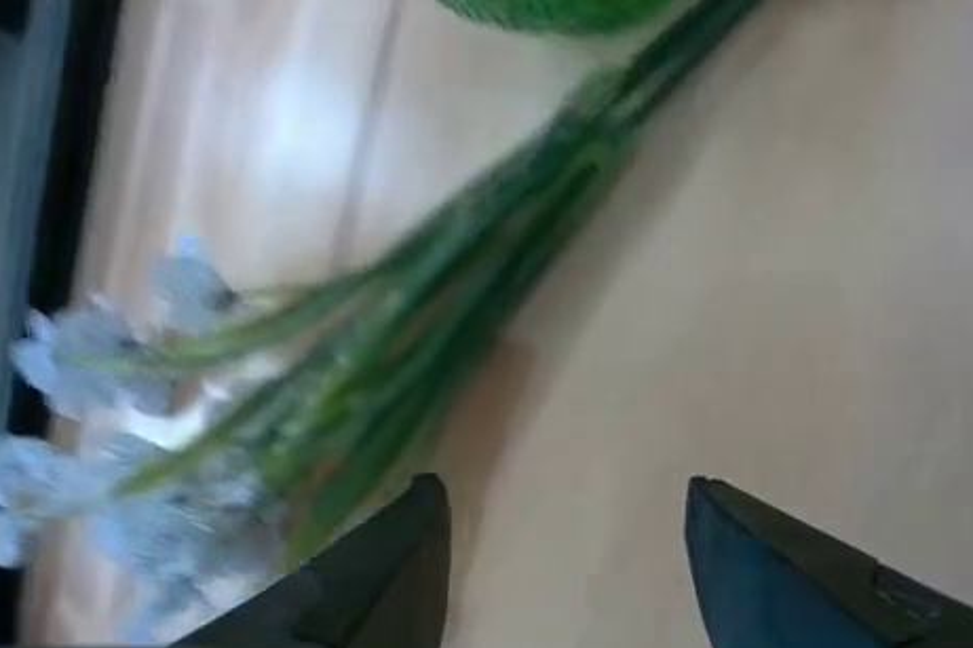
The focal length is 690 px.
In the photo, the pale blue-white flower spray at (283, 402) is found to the left of the gripper.
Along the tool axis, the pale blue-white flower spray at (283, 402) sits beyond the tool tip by 67 mm.
